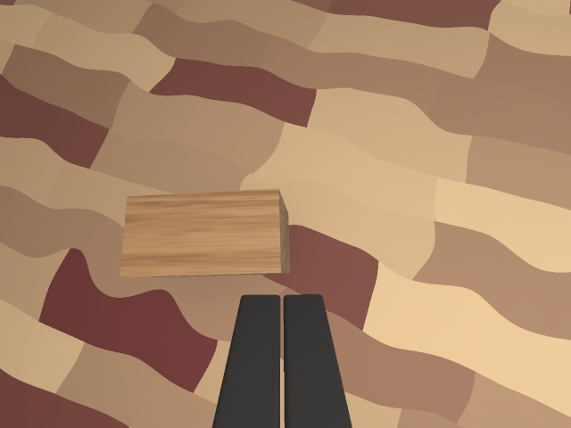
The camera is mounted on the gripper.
the block vertical alignment error from the tool axis, hand camera ... Up: 0.5 cm
remaining gripper advance to the surface at 51,78 ... 20.2 cm
left/right shift for the block ... Left: 3.9 cm
the surface at 482,79 separation from fingertips ... 23.8 cm
Vertical fingertip aim correction toward the surface at 564,182 (wrist cam) ... Up
Wrist-cam up/down from the gripper's centerline toward the surface at 51,78 ... Up
the block approach-axis distance ahead of gripper ... 5.4 cm
